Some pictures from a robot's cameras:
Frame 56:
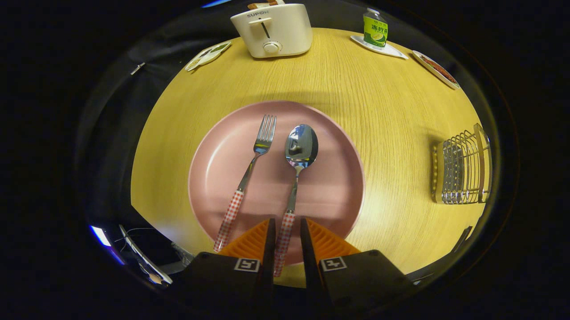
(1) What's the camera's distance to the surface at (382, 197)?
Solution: 13.9 cm.
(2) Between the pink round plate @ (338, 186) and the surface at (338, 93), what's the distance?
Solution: 15.1 cm.
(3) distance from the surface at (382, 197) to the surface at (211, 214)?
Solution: 20.8 cm.
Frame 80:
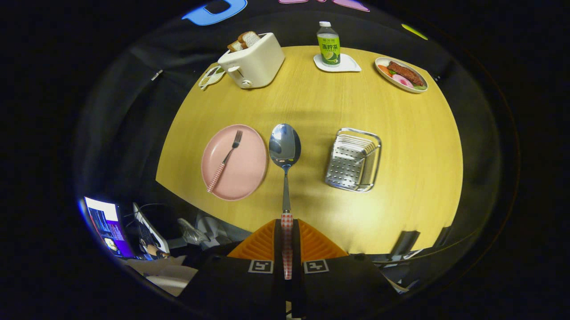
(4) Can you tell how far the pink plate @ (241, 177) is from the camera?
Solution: 34.0 cm.
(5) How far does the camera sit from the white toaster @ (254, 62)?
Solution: 28.2 cm.
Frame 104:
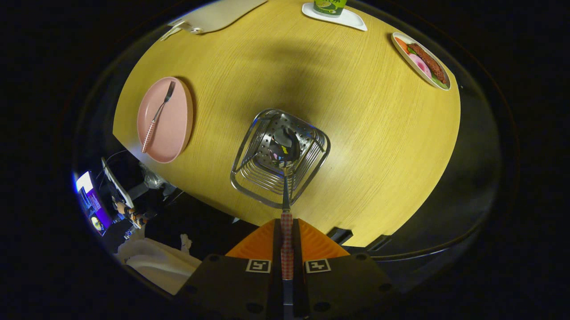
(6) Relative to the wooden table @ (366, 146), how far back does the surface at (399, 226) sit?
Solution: 6.4 cm.
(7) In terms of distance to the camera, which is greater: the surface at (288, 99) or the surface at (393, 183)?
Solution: The surface at (393, 183).
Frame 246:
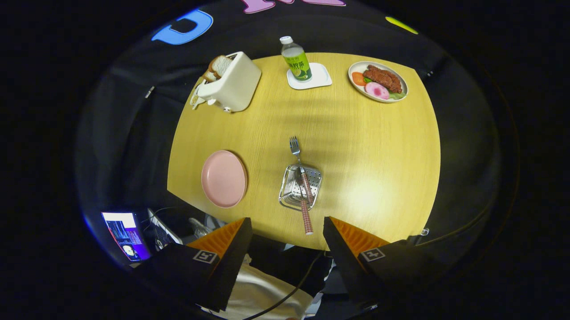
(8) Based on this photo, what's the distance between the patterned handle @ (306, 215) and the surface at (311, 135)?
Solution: 24.9 cm.
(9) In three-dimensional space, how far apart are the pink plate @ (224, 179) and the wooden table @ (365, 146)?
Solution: 45.1 cm.
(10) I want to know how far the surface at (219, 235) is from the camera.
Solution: 10.1 cm.
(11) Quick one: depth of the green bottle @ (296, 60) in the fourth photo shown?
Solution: 29.7 cm.
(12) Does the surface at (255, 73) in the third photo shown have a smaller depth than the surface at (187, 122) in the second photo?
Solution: Yes.
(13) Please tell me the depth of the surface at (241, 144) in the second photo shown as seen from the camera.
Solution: 35.8 cm.
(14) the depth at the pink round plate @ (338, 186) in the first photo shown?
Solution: 14.5 cm.
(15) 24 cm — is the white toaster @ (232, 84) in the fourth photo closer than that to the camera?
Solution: No.
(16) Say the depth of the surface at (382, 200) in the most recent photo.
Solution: 31.1 cm.
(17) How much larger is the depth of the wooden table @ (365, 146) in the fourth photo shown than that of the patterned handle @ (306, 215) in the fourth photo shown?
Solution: 9.4 cm.
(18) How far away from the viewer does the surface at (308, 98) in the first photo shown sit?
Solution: 18.5 cm.
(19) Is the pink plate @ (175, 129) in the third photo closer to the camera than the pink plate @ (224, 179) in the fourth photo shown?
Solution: Yes.
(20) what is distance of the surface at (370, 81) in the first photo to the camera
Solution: 17.5 cm.
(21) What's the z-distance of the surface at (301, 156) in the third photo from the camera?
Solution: 21.7 cm.
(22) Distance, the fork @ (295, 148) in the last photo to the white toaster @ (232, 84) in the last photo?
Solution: 29.5 cm.
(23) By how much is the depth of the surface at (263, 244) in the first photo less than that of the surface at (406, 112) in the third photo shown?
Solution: 9.0 cm.
